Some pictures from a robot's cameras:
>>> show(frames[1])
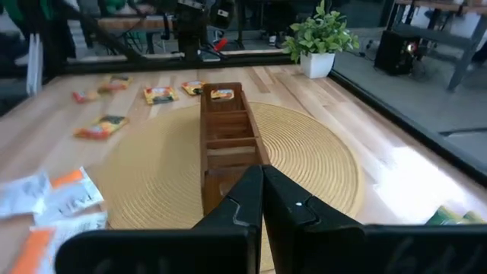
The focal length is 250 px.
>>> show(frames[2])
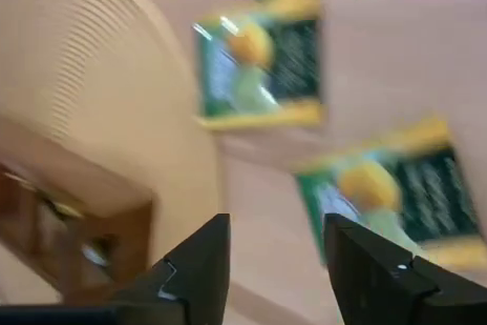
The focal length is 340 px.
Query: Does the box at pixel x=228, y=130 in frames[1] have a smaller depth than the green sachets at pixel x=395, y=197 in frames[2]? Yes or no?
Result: No.
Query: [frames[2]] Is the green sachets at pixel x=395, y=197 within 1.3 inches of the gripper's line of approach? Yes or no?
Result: No.
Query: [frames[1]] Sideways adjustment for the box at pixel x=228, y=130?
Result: Left: 1.4 inches.
